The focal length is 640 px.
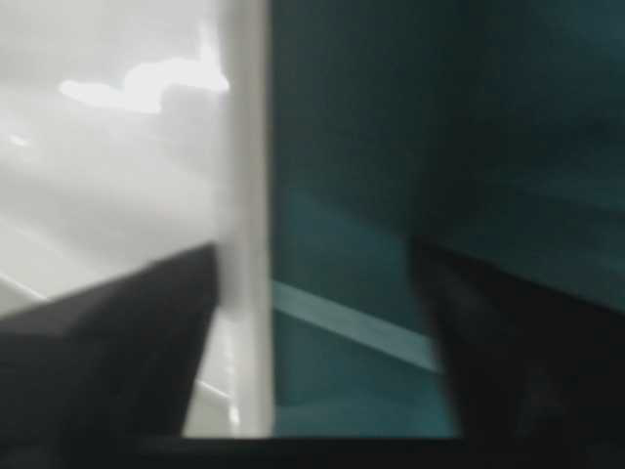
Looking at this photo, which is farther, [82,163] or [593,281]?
[82,163]

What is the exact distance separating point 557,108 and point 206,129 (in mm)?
98

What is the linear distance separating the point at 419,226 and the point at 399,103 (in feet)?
0.101

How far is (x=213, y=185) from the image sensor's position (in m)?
0.193

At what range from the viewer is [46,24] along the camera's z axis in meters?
0.200

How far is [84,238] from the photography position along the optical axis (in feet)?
0.813

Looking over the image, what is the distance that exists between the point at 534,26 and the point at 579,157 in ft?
0.088

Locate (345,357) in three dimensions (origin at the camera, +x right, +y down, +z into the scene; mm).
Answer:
(11, 35, 195)

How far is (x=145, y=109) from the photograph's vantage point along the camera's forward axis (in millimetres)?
192

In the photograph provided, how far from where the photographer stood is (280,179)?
0.176m

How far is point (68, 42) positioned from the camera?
0.648 feet

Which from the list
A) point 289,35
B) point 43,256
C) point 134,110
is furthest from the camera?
point 43,256

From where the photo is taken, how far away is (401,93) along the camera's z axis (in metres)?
0.145

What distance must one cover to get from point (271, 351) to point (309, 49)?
0.104m

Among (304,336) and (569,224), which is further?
(304,336)

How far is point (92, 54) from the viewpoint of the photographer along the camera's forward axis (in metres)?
0.194

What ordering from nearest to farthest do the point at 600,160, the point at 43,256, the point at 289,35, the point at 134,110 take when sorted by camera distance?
the point at 600,160
the point at 289,35
the point at 134,110
the point at 43,256

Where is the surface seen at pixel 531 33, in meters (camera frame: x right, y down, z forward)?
(0.042, -0.040, 0.120)

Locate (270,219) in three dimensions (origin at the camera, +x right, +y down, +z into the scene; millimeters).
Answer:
(-11, -7, 186)

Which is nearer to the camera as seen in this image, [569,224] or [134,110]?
[569,224]

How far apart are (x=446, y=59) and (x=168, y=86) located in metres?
0.084

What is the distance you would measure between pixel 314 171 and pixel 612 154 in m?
0.074

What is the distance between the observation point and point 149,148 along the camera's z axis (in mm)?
199
